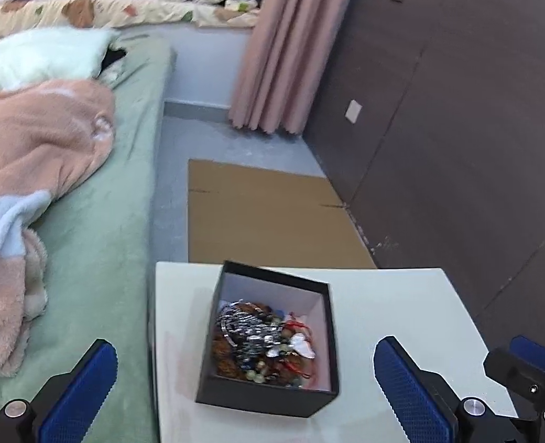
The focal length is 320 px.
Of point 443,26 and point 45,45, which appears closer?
point 45,45

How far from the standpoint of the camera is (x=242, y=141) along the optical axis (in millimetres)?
1684

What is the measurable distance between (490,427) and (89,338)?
0.296m

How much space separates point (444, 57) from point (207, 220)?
1.027m

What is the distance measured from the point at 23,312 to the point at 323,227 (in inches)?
45.43

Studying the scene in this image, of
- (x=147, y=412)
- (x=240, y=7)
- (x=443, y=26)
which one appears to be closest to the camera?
(x=147, y=412)

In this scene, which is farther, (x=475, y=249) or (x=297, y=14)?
(x=297, y=14)

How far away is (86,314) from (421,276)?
0.458 metres

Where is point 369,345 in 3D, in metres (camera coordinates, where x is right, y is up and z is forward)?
(0.112, -0.138, 0.335)

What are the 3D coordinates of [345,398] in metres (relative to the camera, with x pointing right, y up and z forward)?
(0.075, -0.171, 0.276)

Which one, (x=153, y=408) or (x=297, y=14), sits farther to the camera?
(x=297, y=14)

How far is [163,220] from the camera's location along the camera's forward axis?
1.045 metres

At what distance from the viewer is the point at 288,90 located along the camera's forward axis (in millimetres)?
1616

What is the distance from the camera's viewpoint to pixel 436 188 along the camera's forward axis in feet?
3.097

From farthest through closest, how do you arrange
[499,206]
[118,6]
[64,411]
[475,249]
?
[118,6]
[475,249]
[499,206]
[64,411]

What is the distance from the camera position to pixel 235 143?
164.0cm

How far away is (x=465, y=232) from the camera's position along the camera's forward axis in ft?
2.697

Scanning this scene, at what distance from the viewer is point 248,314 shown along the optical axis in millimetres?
282

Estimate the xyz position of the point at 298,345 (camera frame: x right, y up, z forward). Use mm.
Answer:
(25, -110, 272)

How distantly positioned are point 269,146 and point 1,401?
1678 mm

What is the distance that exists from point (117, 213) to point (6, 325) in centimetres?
21.7

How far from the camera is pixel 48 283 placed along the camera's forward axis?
0.874ft

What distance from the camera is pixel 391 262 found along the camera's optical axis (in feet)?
3.656
